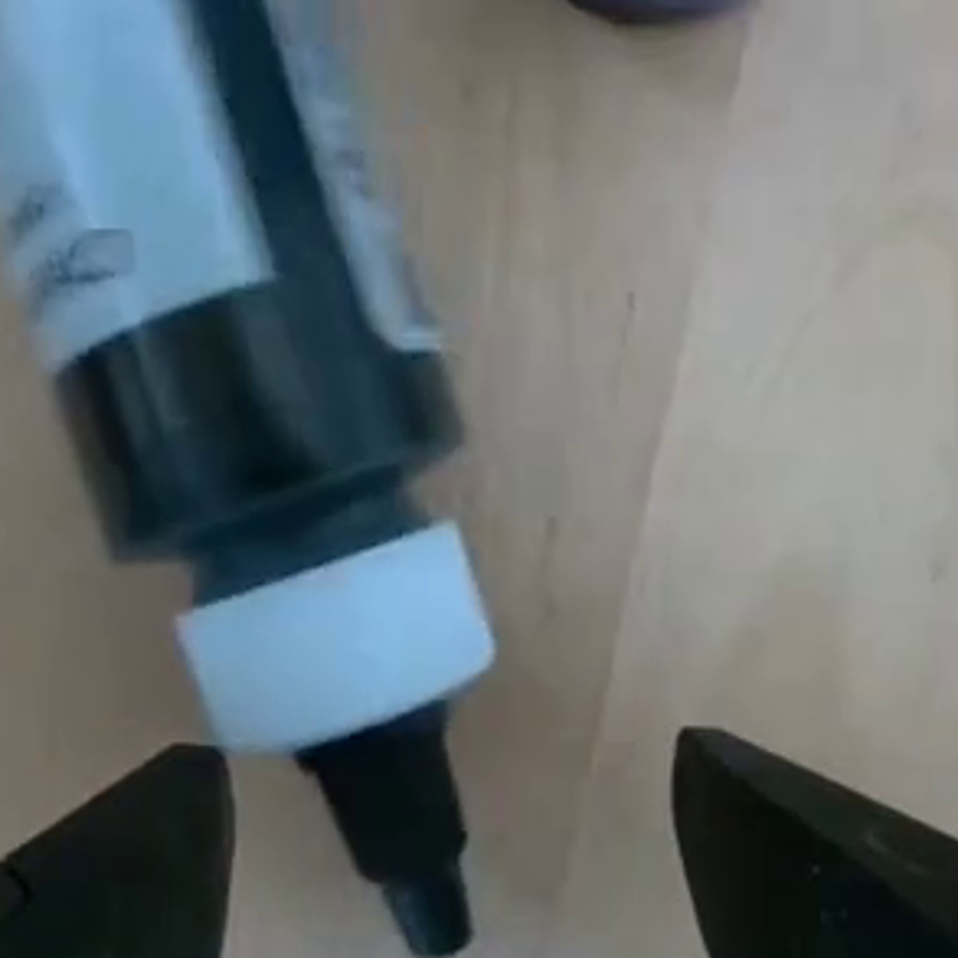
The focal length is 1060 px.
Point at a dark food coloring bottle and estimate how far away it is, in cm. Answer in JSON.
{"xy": [194, 223], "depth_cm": 8.6}
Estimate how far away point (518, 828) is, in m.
0.122
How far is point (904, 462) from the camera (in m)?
0.121
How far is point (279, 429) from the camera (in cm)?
8.7
